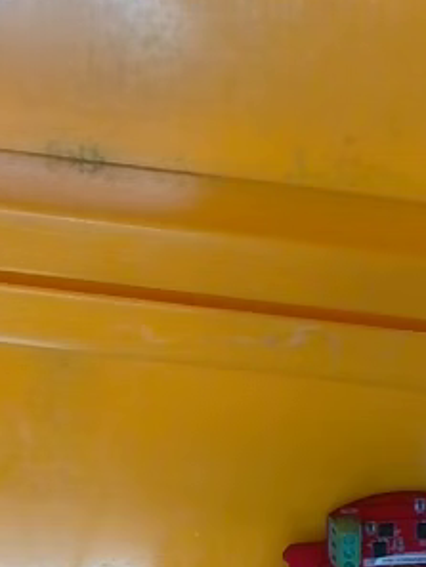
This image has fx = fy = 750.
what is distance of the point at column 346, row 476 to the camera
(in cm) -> Approximately 26 cm
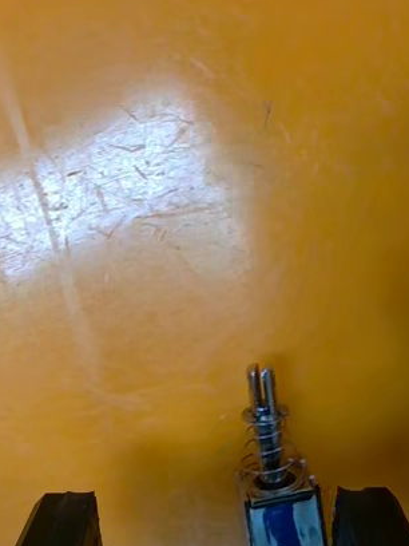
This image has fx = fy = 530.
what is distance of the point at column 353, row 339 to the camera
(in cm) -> Approximately 11 cm
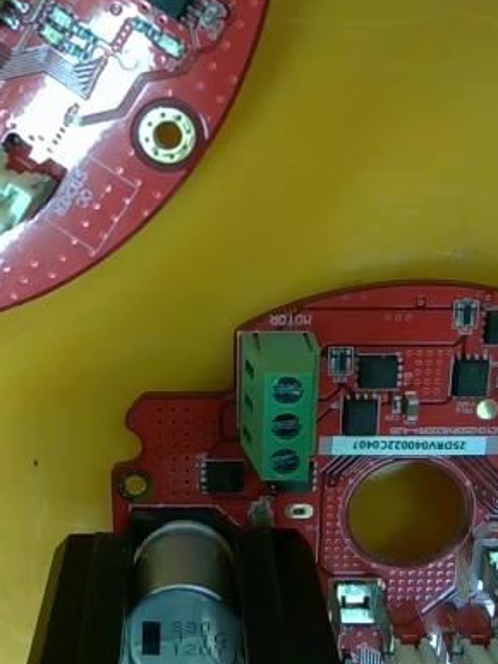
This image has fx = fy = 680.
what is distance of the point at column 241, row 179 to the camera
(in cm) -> Approximately 9 cm
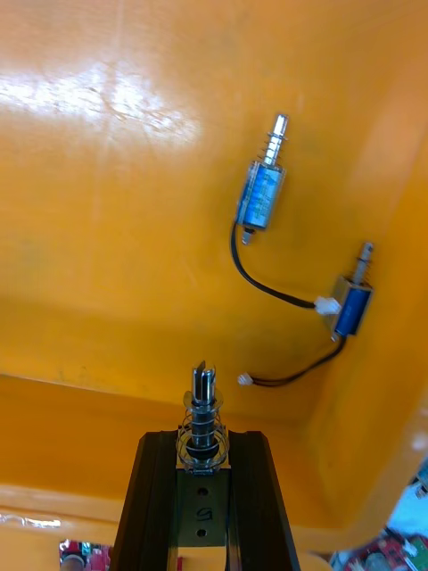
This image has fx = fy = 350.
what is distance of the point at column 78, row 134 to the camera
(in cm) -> Approximately 17 cm
